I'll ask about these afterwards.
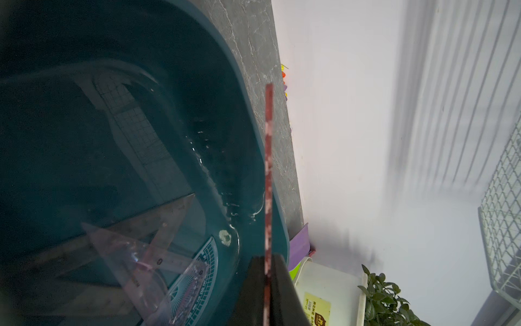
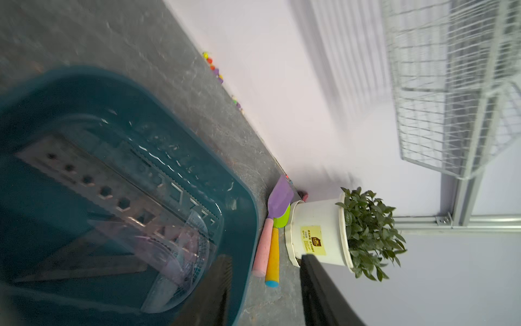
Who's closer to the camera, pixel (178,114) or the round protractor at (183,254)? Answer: The round protractor at (183,254)
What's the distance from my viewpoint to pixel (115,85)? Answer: About 14.6 centimetres
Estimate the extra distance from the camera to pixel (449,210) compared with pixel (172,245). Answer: About 30.0 centimetres
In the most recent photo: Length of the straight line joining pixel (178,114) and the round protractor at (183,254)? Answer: About 17.3 centimetres
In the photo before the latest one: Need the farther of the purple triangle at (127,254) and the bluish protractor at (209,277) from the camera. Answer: The bluish protractor
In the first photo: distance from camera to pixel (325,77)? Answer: About 29.8 centimetres
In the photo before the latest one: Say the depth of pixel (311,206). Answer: About 45.3 centimetres
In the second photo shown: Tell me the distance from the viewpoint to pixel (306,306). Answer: About 8.4 centimetres
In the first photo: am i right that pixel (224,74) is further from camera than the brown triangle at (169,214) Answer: No
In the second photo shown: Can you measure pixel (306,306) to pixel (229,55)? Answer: About 37.0 centimetres
